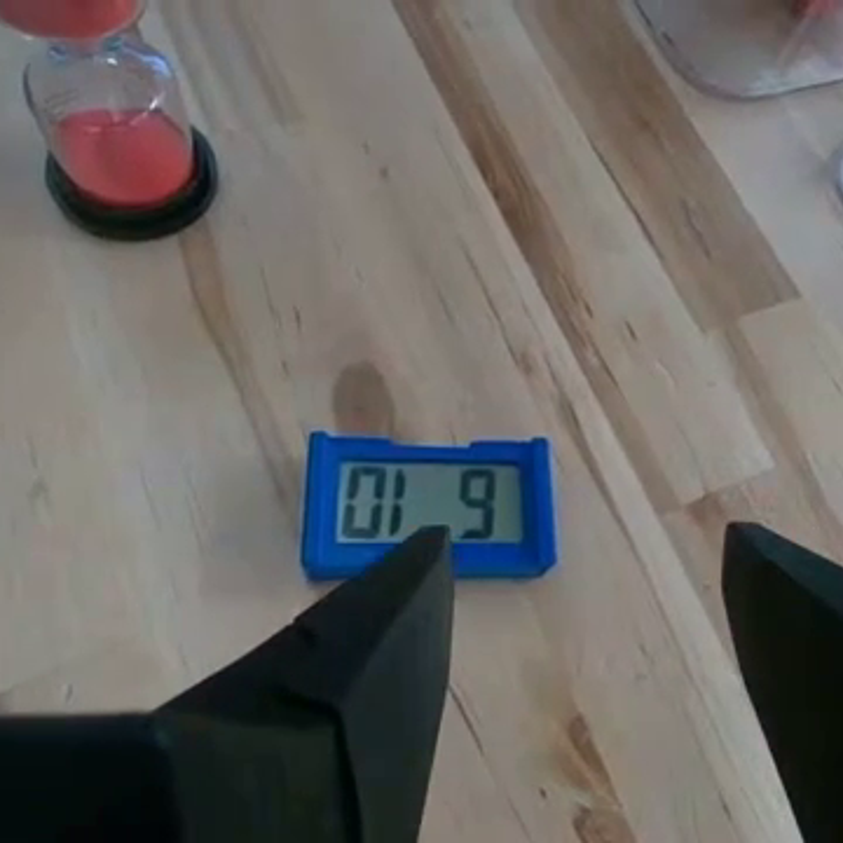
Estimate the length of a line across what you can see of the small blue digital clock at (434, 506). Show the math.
Real span ≈ 6.2 cm
Edges: (305, 506), (553, 506)
Span in pixels = 553 − 305 = 248 px
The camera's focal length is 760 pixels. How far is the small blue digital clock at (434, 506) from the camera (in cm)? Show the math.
Distance = focal length × real span ÷ span in pixels = 760 × 6.2 ÷ 248 = 19.0 cm
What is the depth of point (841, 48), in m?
0.319
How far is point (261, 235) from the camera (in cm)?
22.8
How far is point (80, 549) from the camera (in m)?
0.183
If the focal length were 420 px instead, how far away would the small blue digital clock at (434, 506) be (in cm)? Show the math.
Distance = focal length × real span ÷ span in pixels = 420 × 6.2 ÷ 248 = 10.5 cm
